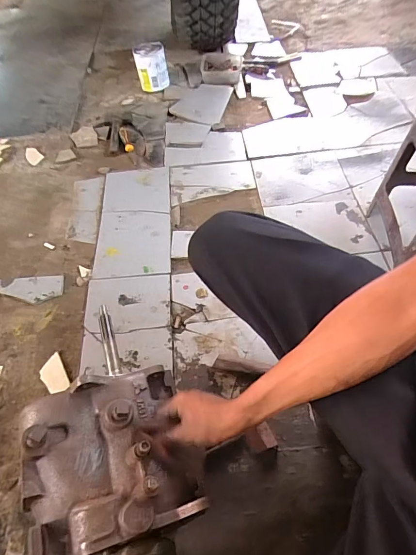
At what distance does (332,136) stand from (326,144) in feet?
0.158

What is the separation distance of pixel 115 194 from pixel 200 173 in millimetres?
255

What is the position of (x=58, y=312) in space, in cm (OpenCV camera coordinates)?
(-34.2, 8.0, 83.0)

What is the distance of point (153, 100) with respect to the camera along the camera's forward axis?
4.361ft

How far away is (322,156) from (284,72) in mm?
521

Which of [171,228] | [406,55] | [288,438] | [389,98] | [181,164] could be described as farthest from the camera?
[406,55]

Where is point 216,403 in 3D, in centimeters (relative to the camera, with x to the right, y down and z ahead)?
(1.0, 16.3, 47.0)

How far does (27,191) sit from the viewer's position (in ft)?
3.521

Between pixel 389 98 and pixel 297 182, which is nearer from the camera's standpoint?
pixel 297 182

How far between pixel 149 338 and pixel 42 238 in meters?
0.430

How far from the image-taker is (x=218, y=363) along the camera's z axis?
0.720 metres

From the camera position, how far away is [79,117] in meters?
1.273

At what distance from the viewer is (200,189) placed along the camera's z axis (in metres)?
1.020

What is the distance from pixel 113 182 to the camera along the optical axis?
3.475ft

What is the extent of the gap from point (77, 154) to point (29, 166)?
150 millimetres

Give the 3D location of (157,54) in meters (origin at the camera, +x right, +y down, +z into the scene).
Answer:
(-0.175, -0.777, 1.266)

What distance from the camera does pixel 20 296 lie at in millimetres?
853

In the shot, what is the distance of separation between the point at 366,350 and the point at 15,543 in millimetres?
613

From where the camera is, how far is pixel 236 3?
1191 millimetres

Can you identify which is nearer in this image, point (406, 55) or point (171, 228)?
point (171, 228)

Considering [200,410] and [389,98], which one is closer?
[200,410]

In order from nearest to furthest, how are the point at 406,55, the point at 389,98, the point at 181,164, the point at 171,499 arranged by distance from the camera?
the point at 171,499
the point at 181,164
the point at 389,98
the point at 406,55

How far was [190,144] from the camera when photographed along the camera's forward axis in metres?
1.146
